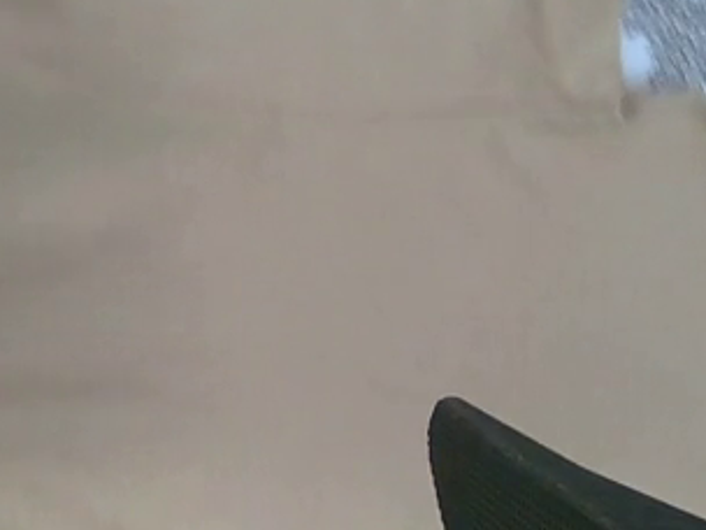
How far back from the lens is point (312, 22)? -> approx. 24.8 cm
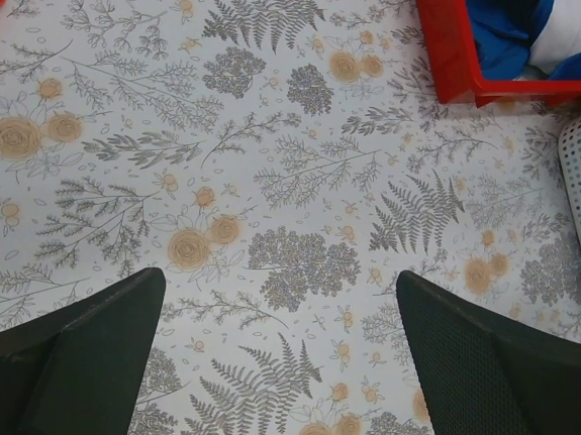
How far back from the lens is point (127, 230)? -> approx. 36.8 cm
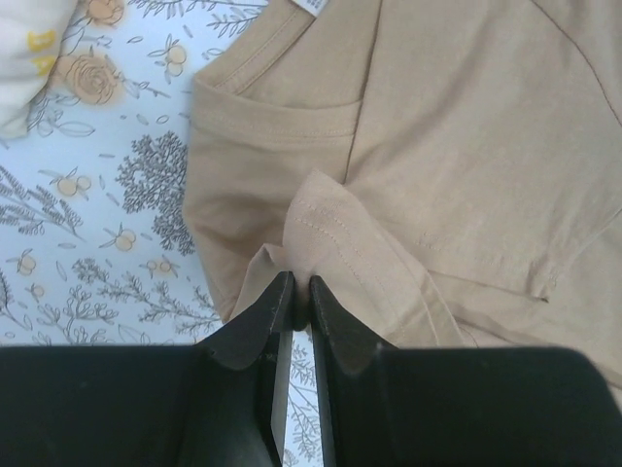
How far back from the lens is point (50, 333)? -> approx. 26.3 cm
